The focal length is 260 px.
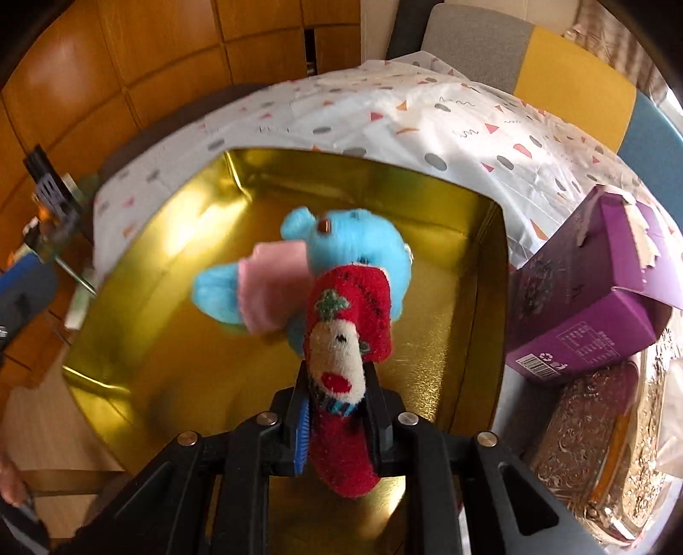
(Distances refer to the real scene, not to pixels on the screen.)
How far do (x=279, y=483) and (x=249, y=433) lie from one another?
0.322ft

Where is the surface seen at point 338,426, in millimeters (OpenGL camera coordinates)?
(1, -48, -91)

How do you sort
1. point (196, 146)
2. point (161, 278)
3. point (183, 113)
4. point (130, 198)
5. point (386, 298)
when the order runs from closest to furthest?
point (386, 298)
point (161, 278)
point (130, 198)
point (196, 146)
point (183, 113)

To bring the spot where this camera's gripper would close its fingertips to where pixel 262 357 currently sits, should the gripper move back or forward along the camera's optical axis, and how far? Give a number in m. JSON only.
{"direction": "forward", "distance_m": 0.046}

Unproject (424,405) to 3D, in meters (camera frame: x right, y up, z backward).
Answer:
(0.058, -0.070, -0.154)

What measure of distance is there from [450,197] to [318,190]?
12.9 cm

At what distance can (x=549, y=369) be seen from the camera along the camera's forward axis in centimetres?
13.4

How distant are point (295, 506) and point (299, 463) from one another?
0.099 m

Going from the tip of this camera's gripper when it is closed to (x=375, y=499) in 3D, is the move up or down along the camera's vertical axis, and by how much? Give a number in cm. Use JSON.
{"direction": "down", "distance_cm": 8.9}

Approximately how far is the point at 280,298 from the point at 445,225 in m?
0.160

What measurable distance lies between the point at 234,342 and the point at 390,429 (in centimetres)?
14.2

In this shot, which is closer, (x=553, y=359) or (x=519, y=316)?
(x=553, y=359)

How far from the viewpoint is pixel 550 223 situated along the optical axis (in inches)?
9.29

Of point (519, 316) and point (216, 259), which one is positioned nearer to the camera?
point (519, 316)

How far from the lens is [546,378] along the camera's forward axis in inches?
5.57

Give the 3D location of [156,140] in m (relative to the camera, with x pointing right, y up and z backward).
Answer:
(-0.423, 0.374, -0.428)

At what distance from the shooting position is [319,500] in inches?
5.02

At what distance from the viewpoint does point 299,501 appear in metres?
0.127

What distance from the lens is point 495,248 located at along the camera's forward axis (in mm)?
167

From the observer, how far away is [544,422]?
134 millimetres

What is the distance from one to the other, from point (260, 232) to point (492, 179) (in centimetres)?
27.7

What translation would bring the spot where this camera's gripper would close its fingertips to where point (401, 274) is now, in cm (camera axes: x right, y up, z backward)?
(3.7, 5.0, -1.9)

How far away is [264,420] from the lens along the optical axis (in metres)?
0.077

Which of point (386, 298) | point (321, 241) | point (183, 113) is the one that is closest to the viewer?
point (386, 298)

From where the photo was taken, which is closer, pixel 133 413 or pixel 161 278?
pixel 133 413

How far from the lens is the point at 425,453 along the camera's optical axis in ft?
0.198

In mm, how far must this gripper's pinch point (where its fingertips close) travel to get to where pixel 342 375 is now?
38
